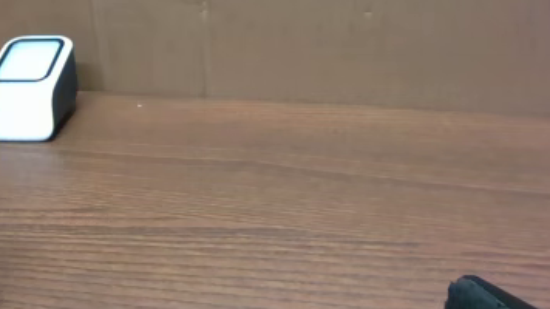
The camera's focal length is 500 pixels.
How far is pixel (13, 119) from where the picture was taken? Answer in a sentence.
=> Relative to the camera, pixel (13, 119) sits at a depth of 51.8 centimeters.
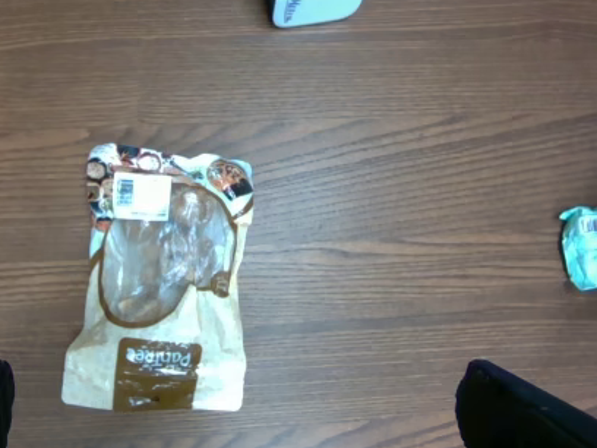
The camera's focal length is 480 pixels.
How far is pixel (306, 0) from where the picture was taken? Answer in a sentence.
=> Relative to the camera, pixel (306, 0) sits at a depth of 43.7 centimeters.
